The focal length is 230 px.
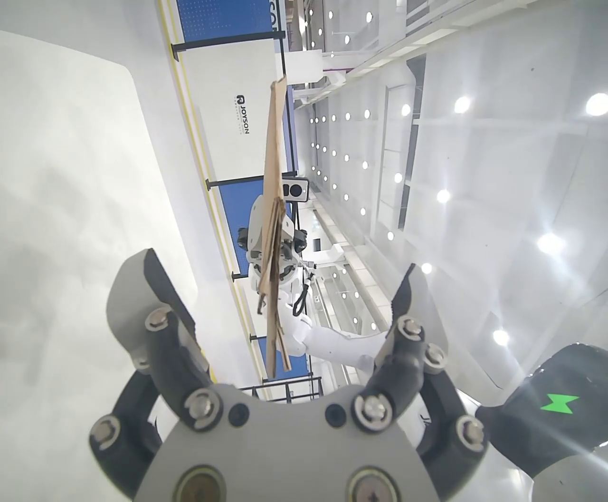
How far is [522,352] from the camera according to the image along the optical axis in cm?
343.6

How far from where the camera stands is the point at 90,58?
0.323 meters

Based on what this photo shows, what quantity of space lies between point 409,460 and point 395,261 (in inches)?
269.15

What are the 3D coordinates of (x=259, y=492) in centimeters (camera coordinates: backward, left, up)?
(-4.6, 0.7, -5.1)

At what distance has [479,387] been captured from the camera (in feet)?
13.726

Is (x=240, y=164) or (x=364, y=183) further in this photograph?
(x=364, y=183)

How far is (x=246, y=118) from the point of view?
2631mm

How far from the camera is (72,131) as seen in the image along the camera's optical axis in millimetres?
292

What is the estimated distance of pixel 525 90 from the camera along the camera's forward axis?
2.845m

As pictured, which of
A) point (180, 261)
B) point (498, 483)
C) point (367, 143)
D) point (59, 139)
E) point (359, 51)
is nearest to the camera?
point (59, 139)

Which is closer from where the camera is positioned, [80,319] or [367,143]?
[80,319]

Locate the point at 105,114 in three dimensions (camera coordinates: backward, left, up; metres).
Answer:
(-0.363, 0.315, 0.239)

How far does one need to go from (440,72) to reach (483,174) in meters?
2.180

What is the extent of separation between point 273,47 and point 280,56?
15.0cm

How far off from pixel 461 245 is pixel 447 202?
89.1 centimetres

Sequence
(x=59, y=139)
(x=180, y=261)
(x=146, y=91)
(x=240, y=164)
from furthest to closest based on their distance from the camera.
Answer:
(x=240, y=164) → (x=146, y=91) → (x=180, y=261) → (x=59, y=139)

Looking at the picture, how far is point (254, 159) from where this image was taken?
2858mm

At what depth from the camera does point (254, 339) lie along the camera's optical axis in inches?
168.82

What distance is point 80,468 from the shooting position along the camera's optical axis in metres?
0.235

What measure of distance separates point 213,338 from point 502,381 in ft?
16.436

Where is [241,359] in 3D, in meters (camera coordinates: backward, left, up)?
(-3.454, 0.754, -1.592)

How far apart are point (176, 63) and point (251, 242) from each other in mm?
3154
